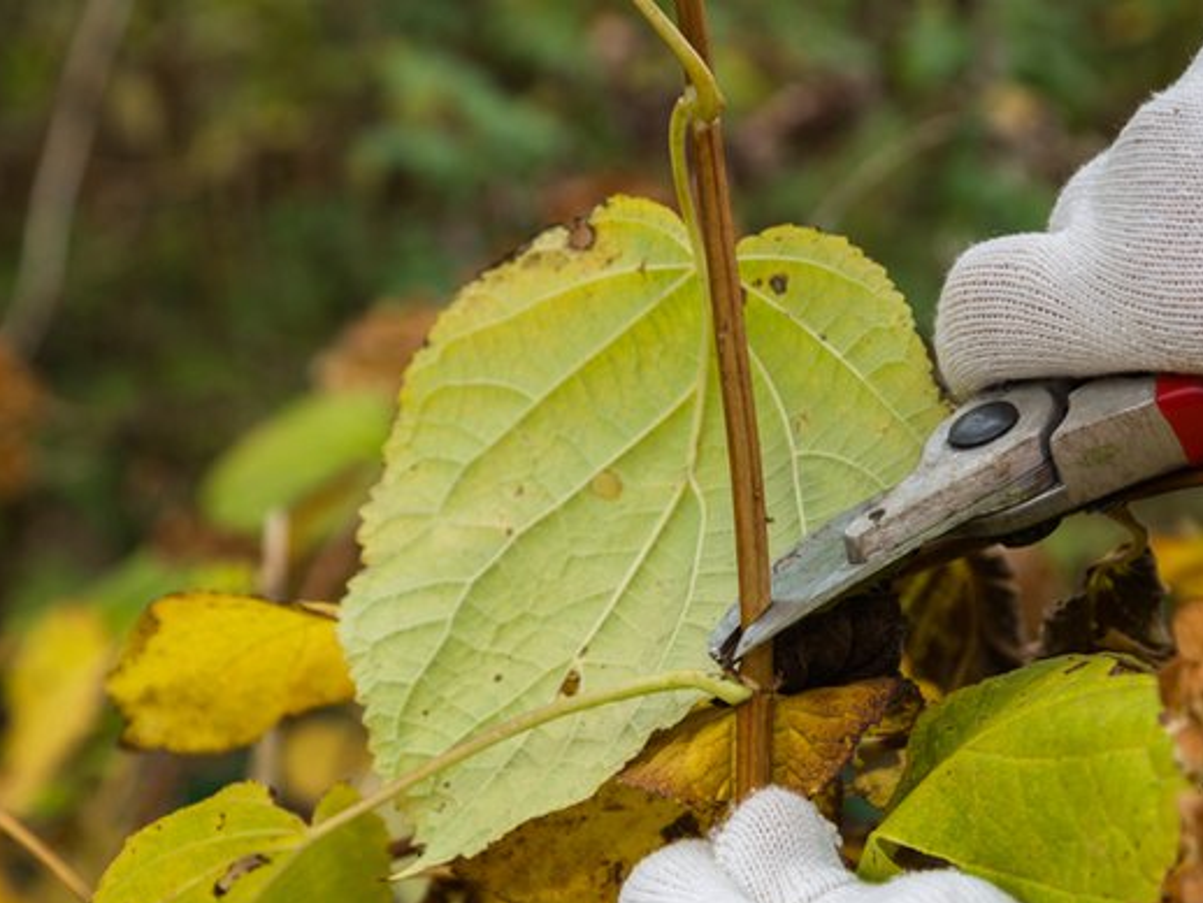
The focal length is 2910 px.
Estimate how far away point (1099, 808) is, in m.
0.497
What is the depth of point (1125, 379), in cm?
56.5
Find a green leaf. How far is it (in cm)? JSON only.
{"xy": [602, 493], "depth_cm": 57.3}
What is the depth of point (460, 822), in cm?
54.1
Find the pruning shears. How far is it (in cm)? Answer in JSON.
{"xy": [1009, 481], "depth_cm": 54.6}
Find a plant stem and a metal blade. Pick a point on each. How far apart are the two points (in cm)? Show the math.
Plant stem: pixel (535, 723), depth ≈ 53.5 cm
Metal blade: pixel (800, 586), depth ≈ 54.6 cm
Offset in the image plane ≈ 5.5 cm
Depth offset = 54.6 − 53.5 = 1.1 cm
Straight-line distance = √(offset in the image plane² + depth offset²) = √(5.5² + 1.1²) = 5.6 cm
